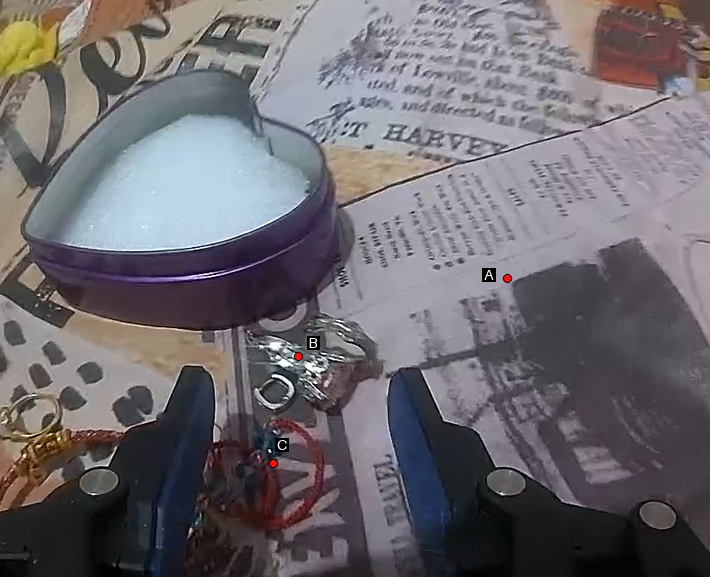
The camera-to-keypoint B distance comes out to 15.1 cm.
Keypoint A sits 15.7 cm from the camera.
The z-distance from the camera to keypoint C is 13.1 cm.
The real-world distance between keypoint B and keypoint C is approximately 3.4 cm.
